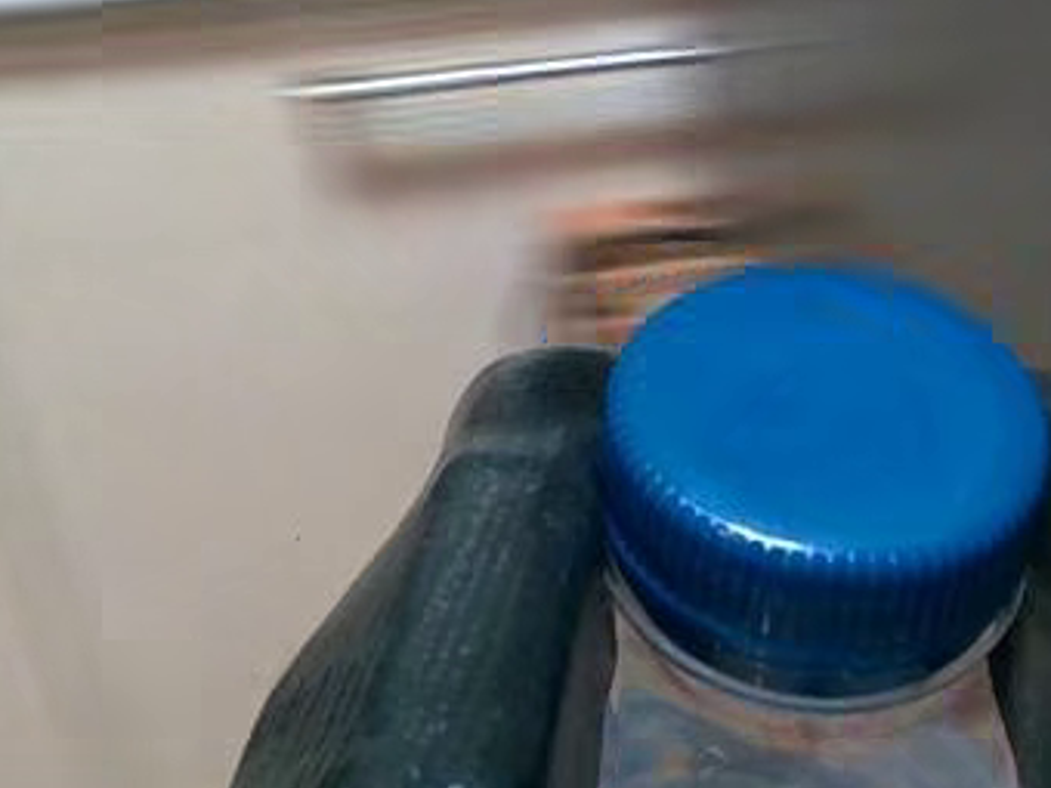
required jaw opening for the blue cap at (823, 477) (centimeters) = 2.6
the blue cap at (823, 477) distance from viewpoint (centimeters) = 7.5
